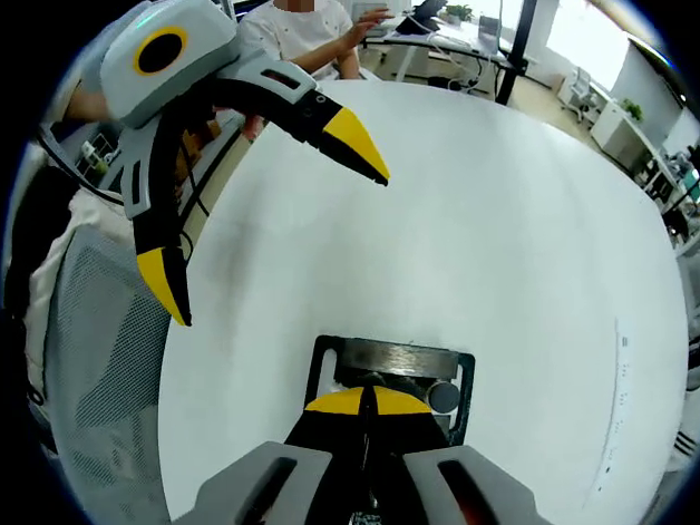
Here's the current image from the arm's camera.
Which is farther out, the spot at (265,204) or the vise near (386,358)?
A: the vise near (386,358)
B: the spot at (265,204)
B
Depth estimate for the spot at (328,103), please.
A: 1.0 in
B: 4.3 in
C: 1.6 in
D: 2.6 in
B
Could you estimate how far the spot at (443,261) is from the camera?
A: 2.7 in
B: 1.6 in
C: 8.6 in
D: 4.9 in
C
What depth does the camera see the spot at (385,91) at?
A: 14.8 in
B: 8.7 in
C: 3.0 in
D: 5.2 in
A
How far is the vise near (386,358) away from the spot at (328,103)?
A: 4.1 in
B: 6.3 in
B
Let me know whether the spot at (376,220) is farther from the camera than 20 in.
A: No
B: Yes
A
